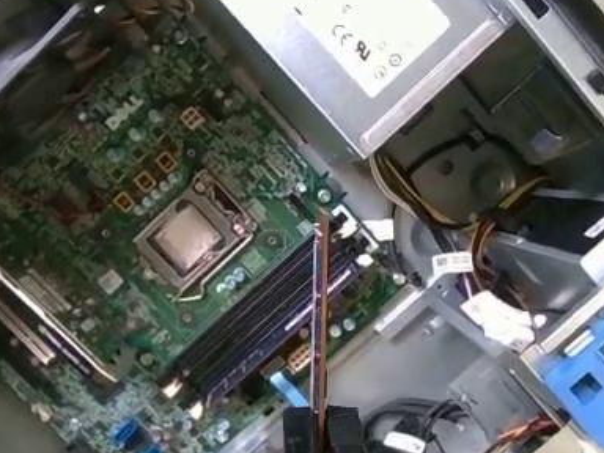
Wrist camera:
[INFO] the motherboard near [84, 192] camera range: 0.388 meters.
[INFO] pixel [478, 383]/pixel [601, 439] farther from lens: Pixel [478, 383].
[INFO] distance camera to pixel [332, 192]: 0.396 meters.
[INFO] pixel [491, 103] z distance from camera: 0.402 meters.
[INFO] Euclidean pixel [313, 208]–the motherboard near [84, 192]: 0.146 meters.
[INFO] pixel [55, 77] or pixel [313, 208] nearer camera: Pixel [55, 77].
[INFO] spatial distance pixel [478, 383] to pixel [453, 302]: 0.061 meters.
[INFO] distance from camera to pixel [453, 302]: 0.412 meters.
